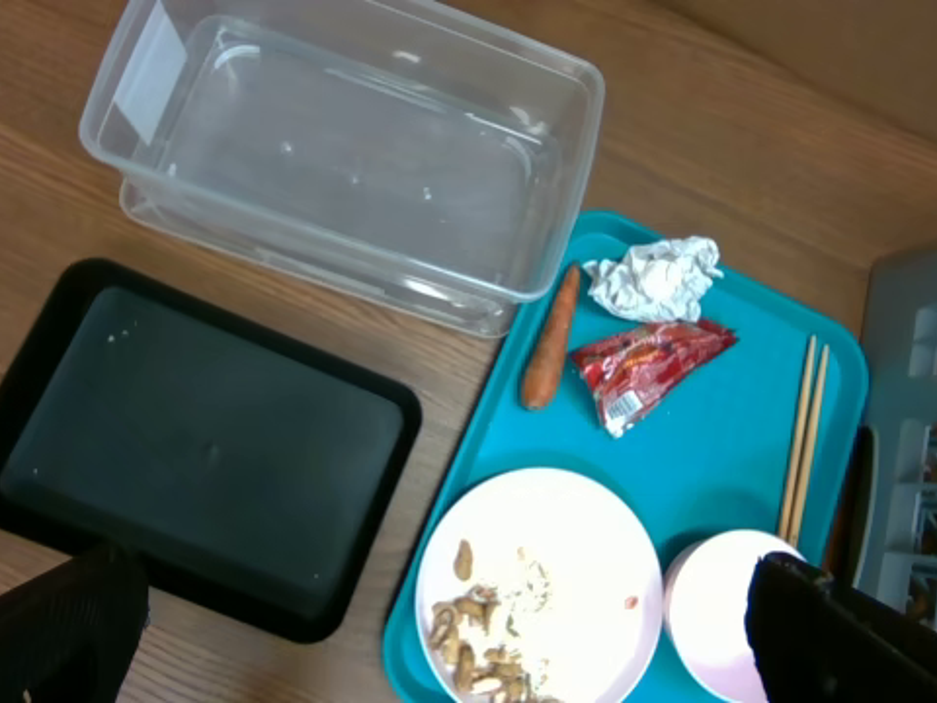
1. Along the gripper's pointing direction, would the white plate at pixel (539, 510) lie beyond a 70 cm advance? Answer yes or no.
No.
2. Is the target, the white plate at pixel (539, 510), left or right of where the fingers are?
Right.
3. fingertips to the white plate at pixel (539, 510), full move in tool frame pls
Right by 6.9 cm, then down by 24.7 cm, then forward by 31.1 cm.
